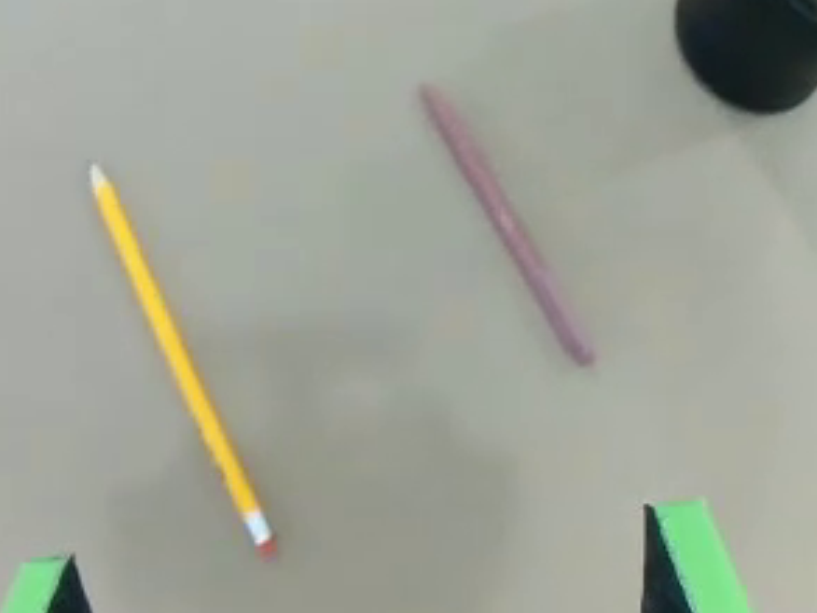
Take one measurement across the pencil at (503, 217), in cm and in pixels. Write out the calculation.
Real size ≈ 14.4 cm
Opposite edges: (427, 84), (588, 366)
Size in the image = √((588 − 427)² + (366 − 84)²) = 325 px
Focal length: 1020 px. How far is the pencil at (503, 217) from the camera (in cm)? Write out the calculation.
Distance = focal length × real size / size in the image = 1020 × 14.4 / 325 = 45.2 cm
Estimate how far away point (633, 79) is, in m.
0.457
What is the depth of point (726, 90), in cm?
44.6
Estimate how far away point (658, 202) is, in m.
0.447
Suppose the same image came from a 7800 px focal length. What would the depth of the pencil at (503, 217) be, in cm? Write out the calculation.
Distance = focal length × real size / size in the image = 7800 × 14.4 / 325 = 345.6 cm
